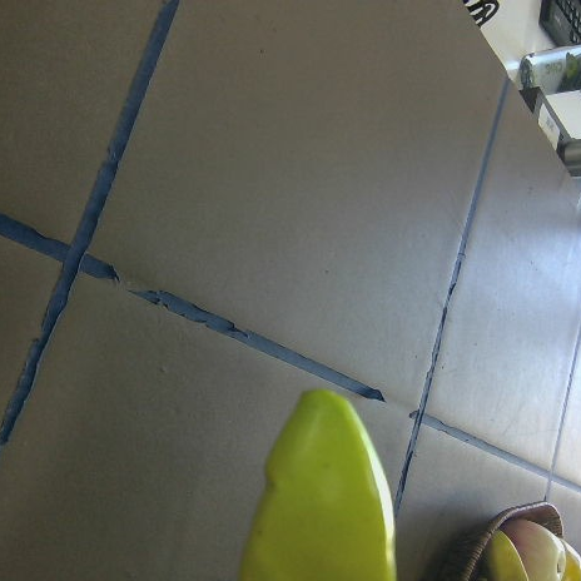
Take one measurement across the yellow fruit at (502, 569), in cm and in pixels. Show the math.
Real size ~ 3.7 cm
Endpoints: (488, 574), (521, 563)
Apparent size = sqrt((521 - 488)**2 + (574 - 563)**2) = 35 px
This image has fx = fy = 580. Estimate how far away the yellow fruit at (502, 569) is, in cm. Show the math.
Distance from the camera = focal length * real size / apparent size = 580 * 3.7 / 35 = 61.3 cm
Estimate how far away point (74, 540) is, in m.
0.33
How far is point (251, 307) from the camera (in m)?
0.41
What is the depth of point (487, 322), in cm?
66.9
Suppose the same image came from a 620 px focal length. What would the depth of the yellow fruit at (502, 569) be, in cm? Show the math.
Distance from the camera = focal length * real size / apparent size = 620 * 3.7 / 35 = 65.5 cm
